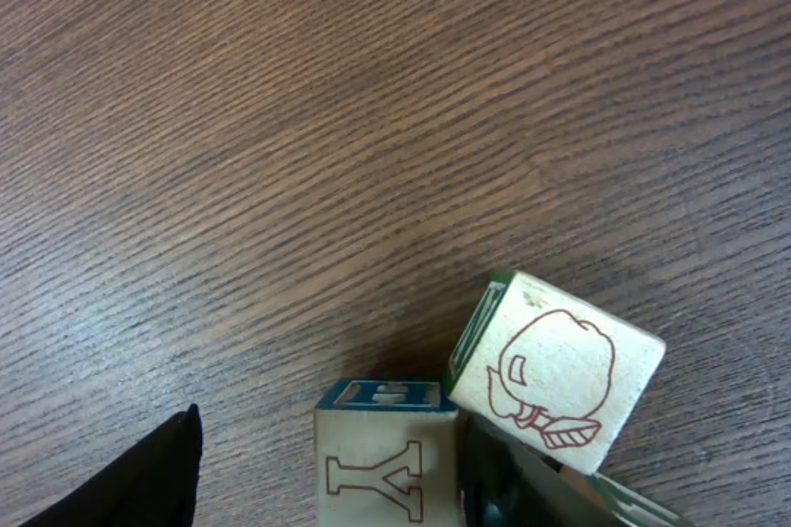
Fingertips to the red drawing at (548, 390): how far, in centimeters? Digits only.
4.3

